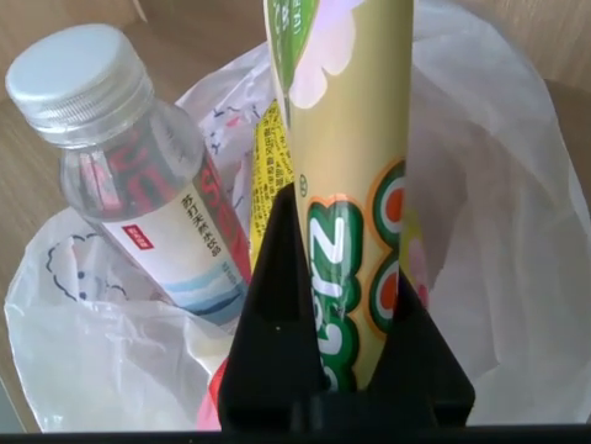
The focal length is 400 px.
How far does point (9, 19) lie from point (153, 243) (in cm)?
43.4

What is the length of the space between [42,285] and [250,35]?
34.6 centimetres

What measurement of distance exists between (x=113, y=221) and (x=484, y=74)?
157 millimetres

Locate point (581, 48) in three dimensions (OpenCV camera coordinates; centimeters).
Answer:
(22.5, -13.6, 32.0)

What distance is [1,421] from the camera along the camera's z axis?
2.927ft

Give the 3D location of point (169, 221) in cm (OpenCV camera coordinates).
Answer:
(-4.6, 0.0, 14.2)

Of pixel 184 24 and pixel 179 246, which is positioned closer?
pixel 179 246

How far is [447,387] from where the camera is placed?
0.222ft

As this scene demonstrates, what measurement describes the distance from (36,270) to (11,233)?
148 millimetres

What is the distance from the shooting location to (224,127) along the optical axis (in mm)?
247

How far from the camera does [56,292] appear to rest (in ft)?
0.655

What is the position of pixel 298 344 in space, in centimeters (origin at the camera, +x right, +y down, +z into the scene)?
(0.0, 2.2, 7.2)

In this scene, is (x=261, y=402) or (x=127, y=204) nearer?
(x=261, y=402)

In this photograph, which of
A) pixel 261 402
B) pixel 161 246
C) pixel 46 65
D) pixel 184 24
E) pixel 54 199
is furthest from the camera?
pixel 184 24

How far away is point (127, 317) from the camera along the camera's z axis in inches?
7.28

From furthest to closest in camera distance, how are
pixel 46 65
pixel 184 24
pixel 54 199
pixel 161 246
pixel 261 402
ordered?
pixel 184 24
pixel 54 199
pixel 161 246
pixel 46 65
pixel 261 402

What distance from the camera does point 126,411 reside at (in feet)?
0.525

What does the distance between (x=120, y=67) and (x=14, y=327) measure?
157mm

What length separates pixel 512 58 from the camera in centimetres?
16.8

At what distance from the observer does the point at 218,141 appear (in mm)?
253

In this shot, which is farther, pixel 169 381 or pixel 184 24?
pixel 184 24

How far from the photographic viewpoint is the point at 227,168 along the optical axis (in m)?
0.268

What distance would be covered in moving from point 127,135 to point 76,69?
2.2 centimetres
